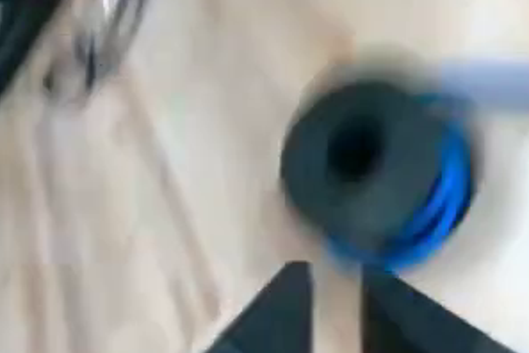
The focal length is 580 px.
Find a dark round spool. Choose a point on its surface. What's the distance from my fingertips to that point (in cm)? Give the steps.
Where the fingertips would meet: at (336, 285), depth ~ 10.9 cm
Dark round spool: at (364, 148), depth ~ 21.0 cm
Forward = object depth - fingertip depth = 21.0 - 10.9 = 10.1 cm
Right of the fingertips ~ 2.0 cm
Down from the fingertips ~ -3.3 cm
Total distance = sqrt(forward**2 + right**2 + down**2) = sqrt(10.1**2 + 2.0**2 + (-3.3)**2) = 10.8 cm
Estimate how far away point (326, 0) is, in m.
0.289
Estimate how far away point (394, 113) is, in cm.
19.8
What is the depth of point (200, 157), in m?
0.327
